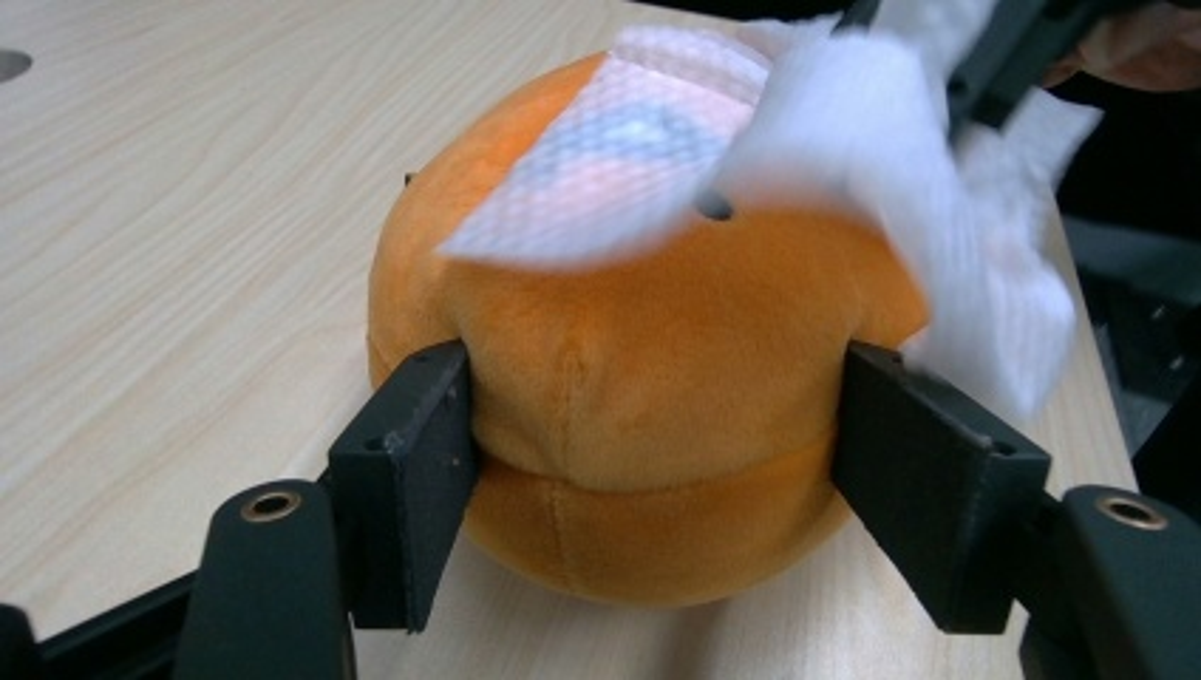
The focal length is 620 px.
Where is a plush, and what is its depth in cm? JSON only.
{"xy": [655, 361], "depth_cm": 8.4}
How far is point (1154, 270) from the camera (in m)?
1.18
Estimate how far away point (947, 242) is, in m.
0.09
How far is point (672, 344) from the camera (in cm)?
8.4
